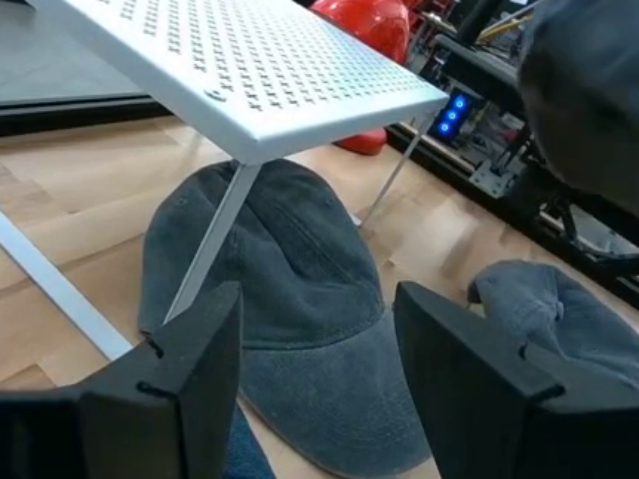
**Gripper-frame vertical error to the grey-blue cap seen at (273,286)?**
Down by 0.073m

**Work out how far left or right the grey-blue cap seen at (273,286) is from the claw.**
Left by 0.013m

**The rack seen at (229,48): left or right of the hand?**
Left

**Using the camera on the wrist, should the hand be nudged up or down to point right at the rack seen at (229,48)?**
Up

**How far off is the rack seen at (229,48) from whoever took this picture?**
0.229m

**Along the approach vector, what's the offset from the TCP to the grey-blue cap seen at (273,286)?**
0.141m

